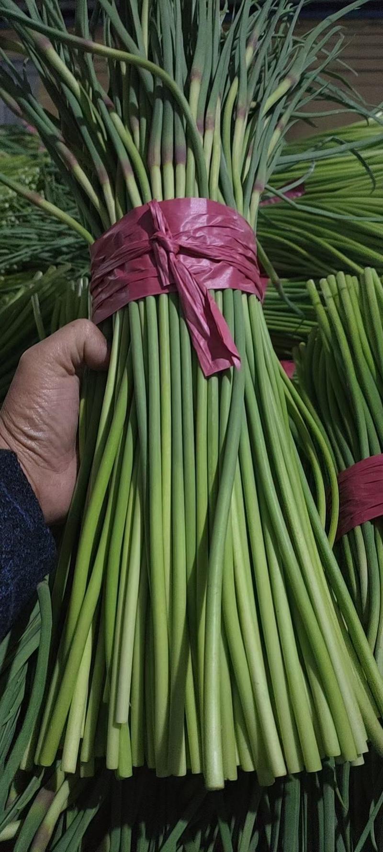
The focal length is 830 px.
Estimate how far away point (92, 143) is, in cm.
61.2
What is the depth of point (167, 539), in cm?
52.3
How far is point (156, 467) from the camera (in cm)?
52.9
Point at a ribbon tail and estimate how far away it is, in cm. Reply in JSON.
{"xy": [204, 323], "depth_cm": 55.8}
